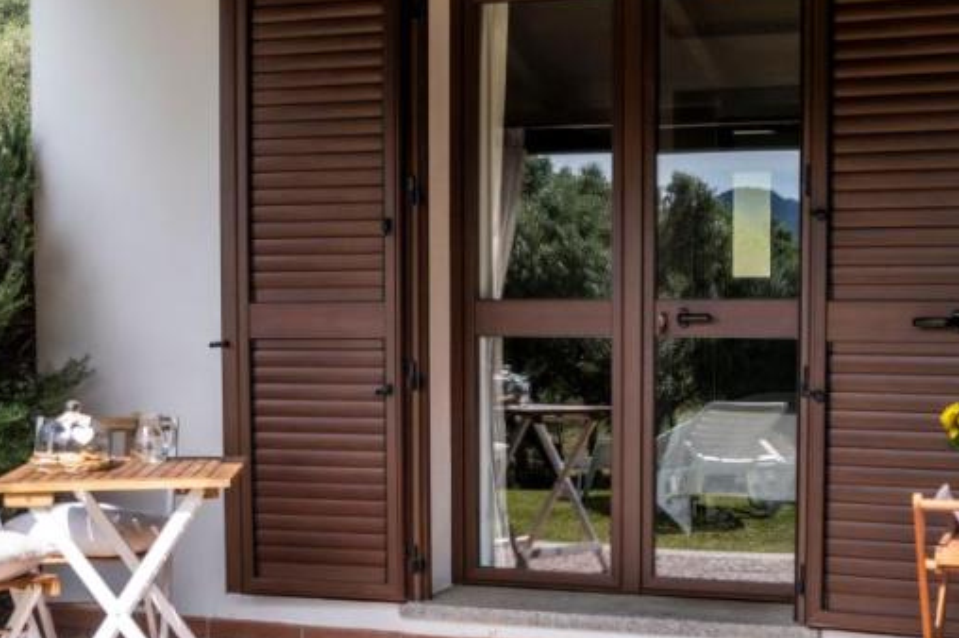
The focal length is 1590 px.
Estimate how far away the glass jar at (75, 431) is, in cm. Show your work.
Endpoints: (32, 455), (107, 455)
Real span ~ 22.7 cm
Apparent span = 107 - 32 = 75 px
Distance = focal length * real span / apparent span = 1590 * 22.7 / 75 = 481.2 cm
